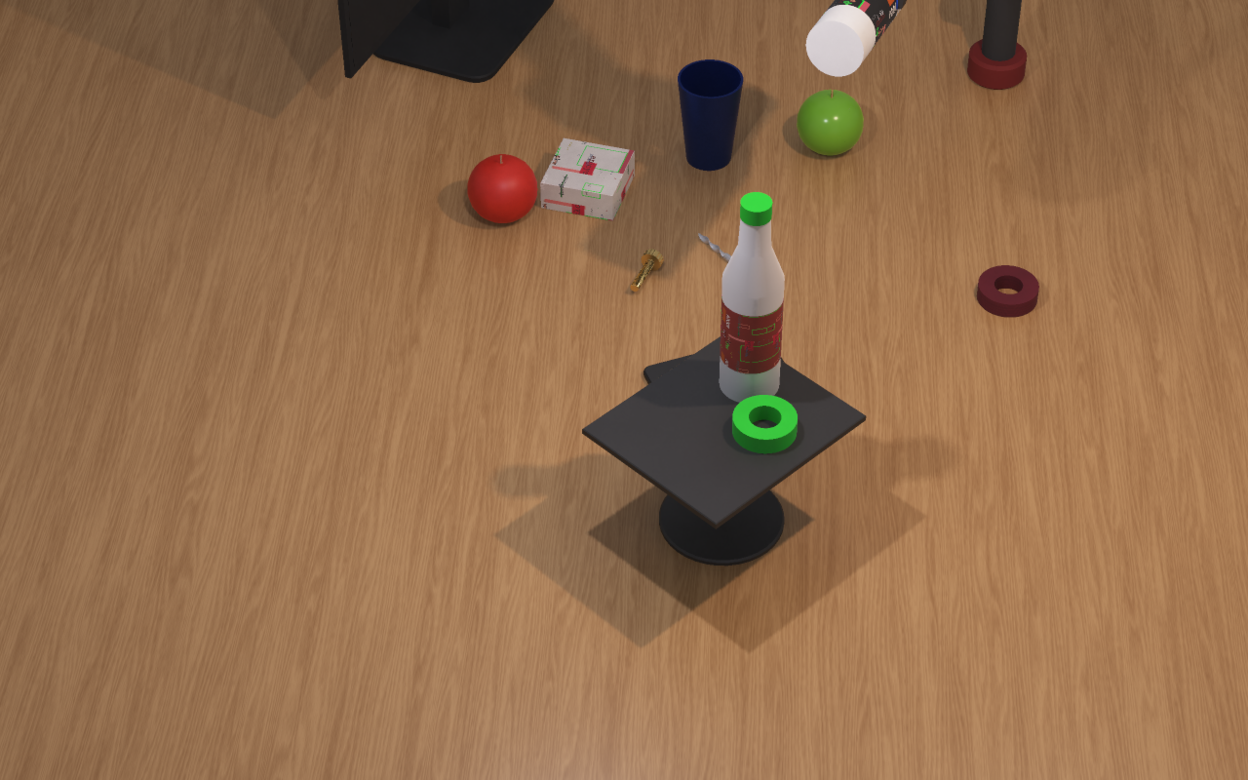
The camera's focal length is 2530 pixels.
distant one of the cup located at (x=709, y=111), the bottle located at (x=752, y=307): The cup
the surface at (x=1213, y=560) to the cup located at (x=709, y=111) straight line: 80 centimeters
distance from camera to the box located at (x=587, y=179): 293 centimeters
nearer item, the surface at (x=1213, y=560) vs the surface at (x=609, y=154): The surface at (x=1213, y=560)
